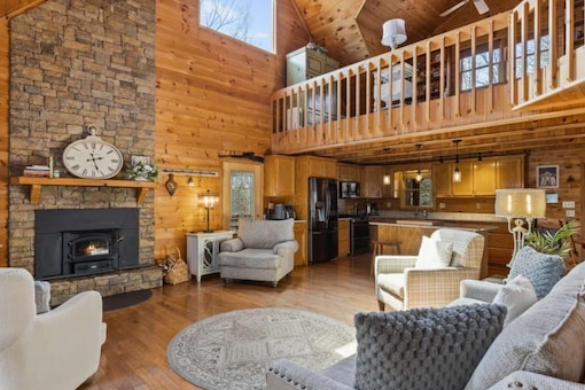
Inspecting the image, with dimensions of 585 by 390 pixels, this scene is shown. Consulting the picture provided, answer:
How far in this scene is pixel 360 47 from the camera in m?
7.17

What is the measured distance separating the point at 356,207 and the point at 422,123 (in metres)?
4.60

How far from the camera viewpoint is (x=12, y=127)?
388 cm

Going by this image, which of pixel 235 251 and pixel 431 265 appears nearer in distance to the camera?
pixel 431 265

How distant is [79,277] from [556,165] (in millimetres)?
8383

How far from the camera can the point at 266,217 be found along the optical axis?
6592 mm

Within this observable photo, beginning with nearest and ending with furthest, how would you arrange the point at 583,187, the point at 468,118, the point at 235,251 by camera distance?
the point at 468,118 → the point at 235,251 → the point at 583,187

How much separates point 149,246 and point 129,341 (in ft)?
7.03

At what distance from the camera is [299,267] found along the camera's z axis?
6.37 m

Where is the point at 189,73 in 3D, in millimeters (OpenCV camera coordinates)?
(-1684, -1970, 5586)

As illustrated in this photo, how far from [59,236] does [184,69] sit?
312cm

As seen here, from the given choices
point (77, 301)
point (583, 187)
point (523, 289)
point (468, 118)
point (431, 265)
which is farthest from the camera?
point (583, 187)

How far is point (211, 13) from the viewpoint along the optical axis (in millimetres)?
5965

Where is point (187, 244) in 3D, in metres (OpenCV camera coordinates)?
(-1.67, 0.79, 5.37)

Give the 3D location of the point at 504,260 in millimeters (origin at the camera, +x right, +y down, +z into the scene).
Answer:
(4060, 1278, 6890)

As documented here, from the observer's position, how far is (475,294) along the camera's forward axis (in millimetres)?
2823

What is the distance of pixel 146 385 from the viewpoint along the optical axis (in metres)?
2.30

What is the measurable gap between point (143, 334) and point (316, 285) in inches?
103

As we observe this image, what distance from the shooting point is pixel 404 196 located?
8842mm

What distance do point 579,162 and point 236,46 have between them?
6.69m

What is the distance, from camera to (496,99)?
398 centimetres

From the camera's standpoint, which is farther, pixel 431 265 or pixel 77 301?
pixel 431 265

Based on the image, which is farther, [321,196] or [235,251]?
[321,196]
